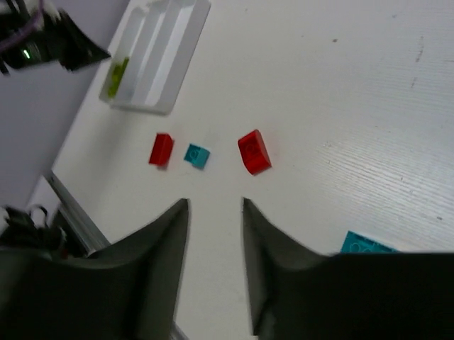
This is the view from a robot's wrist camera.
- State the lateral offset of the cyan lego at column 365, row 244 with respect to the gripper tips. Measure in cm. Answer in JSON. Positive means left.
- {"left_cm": -14.8}
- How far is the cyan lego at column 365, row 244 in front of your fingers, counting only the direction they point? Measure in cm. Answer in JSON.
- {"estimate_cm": 4.1}
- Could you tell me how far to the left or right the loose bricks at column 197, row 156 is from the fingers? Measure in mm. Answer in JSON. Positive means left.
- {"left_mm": 45}
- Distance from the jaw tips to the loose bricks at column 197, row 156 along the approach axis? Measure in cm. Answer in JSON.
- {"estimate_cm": 23.6}
